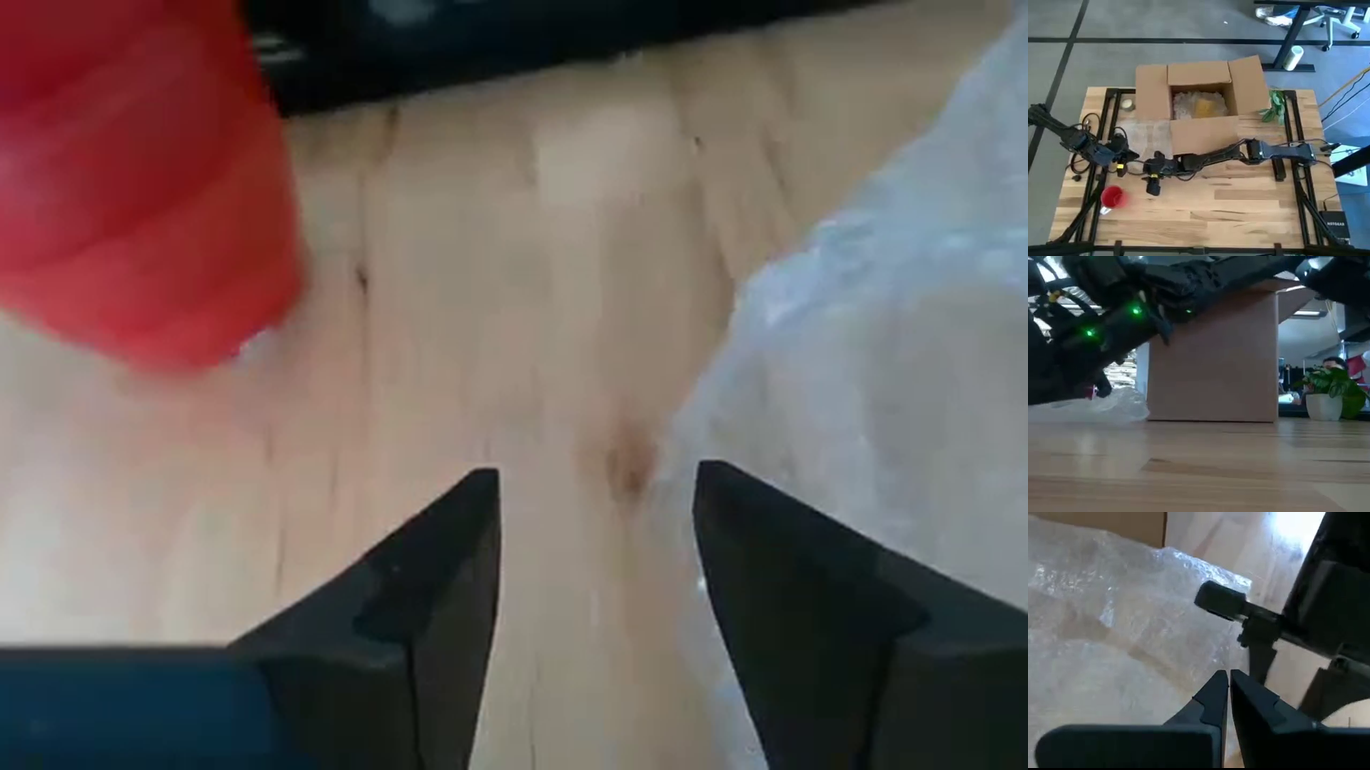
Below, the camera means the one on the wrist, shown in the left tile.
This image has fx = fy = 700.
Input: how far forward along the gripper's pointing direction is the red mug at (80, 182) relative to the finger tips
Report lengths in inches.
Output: 1.8
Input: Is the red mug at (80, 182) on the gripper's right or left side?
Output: left
